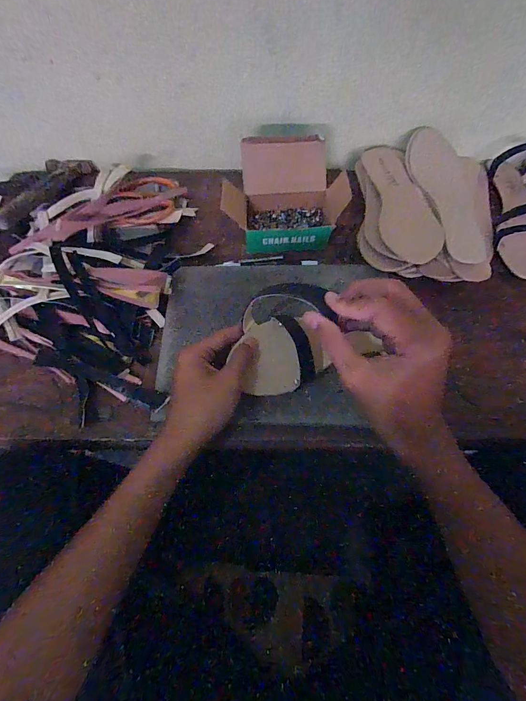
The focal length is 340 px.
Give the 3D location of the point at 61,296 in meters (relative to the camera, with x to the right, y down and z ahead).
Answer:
(-0.253, -0.068, 0.424)

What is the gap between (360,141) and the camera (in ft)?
1.677

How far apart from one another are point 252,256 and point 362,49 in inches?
11.85

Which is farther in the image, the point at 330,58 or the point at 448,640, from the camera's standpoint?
the point at 330,58

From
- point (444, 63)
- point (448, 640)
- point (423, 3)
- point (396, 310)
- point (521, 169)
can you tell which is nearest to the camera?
point (396, 310)

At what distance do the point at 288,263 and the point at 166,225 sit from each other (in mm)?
186

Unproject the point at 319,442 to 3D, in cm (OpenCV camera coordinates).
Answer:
(5.9, 9.6, 36.6)

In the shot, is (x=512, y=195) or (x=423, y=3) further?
(x=512, y=195)

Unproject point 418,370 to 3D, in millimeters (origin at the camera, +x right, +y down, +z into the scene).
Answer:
(111, 13, 245)

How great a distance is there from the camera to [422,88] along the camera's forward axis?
0.461 m

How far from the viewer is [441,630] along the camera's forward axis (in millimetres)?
297

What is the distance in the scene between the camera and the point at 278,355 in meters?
0.368

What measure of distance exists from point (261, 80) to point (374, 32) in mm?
151

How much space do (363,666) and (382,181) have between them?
1.801 ft

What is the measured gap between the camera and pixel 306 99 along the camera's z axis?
0.466 m

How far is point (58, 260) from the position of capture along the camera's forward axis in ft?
1.355

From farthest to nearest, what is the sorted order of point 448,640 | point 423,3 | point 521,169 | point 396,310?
point 521,169 > point 423,3 > point 448,640 > point 396,310

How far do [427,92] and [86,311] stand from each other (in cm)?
55.1

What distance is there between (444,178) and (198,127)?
378mm

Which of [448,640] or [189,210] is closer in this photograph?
[448,640]

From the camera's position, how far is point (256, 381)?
36.0 cm

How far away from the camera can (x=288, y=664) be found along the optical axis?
30.7cm

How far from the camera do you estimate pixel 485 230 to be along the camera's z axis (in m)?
0.469
